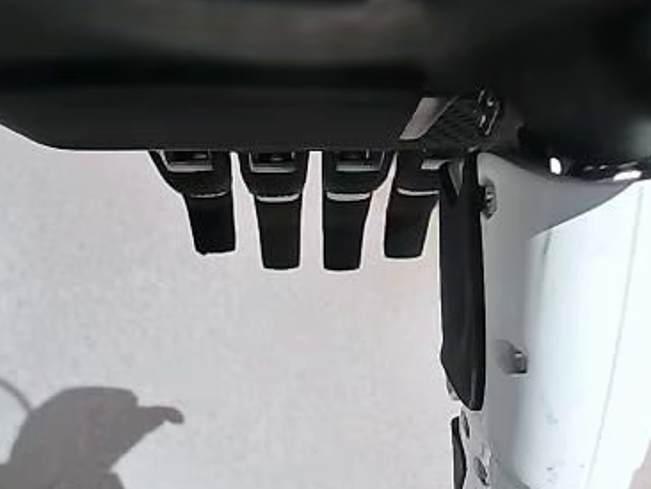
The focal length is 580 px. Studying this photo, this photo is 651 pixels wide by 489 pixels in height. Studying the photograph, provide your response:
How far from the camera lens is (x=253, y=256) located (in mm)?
721

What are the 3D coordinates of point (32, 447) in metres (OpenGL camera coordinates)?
(-0.268, -0.185, -0.508)

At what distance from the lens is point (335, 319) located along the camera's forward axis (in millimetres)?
732

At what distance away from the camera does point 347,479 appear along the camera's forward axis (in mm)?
631

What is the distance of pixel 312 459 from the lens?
62.4 centimetres

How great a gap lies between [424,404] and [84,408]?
0.409 m

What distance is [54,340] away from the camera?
1.851 feet

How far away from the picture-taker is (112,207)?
26.22 inches

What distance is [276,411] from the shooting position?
634 mm

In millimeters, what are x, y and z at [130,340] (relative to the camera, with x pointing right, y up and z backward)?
(-206, -102, -598)

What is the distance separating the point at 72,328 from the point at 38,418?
0.314 ft

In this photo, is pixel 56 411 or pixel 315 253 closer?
pixel 56 411

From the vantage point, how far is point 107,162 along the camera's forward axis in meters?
0.691

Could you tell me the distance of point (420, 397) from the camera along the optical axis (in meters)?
0.732

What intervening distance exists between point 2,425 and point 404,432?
0.440 meters

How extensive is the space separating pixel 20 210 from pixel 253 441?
350mm

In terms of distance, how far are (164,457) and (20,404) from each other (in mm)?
143

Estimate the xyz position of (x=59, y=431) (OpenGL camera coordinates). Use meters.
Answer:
(-0.250, -0.176, -0.525)

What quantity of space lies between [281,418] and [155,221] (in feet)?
0.898

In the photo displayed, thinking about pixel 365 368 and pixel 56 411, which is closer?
pixel 56 411
